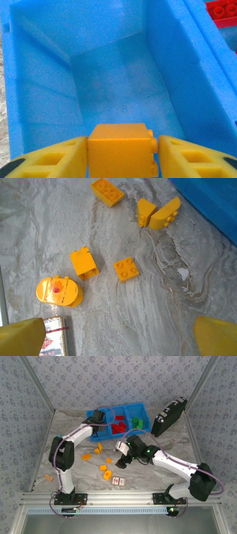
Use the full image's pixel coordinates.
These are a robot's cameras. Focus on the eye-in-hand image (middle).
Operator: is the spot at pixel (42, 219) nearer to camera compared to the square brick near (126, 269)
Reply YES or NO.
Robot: NO
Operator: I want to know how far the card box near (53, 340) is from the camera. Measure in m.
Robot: 0.209
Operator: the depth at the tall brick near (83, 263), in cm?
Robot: 23.1
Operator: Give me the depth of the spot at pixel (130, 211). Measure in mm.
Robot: 296
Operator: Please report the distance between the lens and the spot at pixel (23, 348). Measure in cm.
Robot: 7.4
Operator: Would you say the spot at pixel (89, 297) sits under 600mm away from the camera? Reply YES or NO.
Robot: YES
